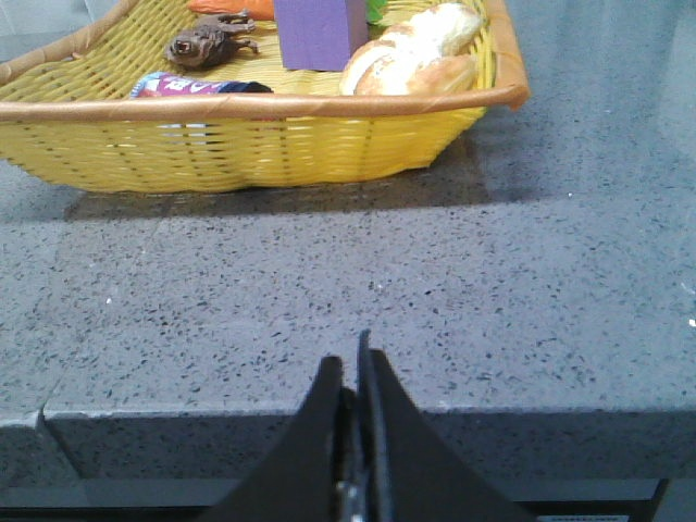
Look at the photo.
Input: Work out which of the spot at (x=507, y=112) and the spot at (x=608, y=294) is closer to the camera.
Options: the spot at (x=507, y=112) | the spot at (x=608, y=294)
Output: the spot at (x=608, y=294)
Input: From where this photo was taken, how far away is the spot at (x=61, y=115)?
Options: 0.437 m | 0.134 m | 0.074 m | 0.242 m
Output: 0.242 m
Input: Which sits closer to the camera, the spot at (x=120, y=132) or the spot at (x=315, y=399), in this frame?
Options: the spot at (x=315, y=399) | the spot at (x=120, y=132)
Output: the spot at (x=315, y=399)
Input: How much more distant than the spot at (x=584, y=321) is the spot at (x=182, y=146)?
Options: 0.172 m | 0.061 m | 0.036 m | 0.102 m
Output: 0.061 m
